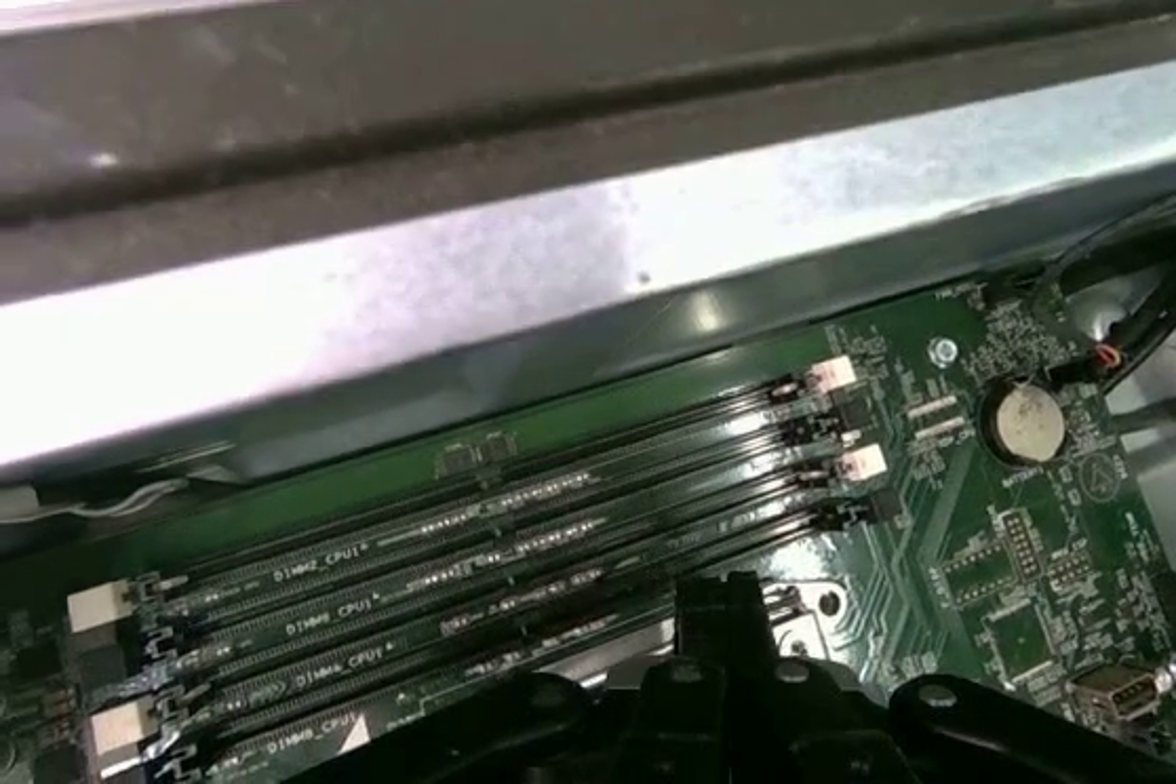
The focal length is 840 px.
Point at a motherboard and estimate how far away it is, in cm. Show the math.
Location: (930, 500)
Edges: (99, 534), (1153, 532)
Size in the image = √((1153 − 99)² + (534 − 532)²) = 1054 px
True size ≈ 24.5 cm
Distance = focal length × true size ÷ size in the image = 840 × 24.5 ÷ 1054 = 19.5 cm
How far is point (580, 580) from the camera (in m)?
0.178
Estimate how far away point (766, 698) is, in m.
0.104
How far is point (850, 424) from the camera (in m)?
0.187
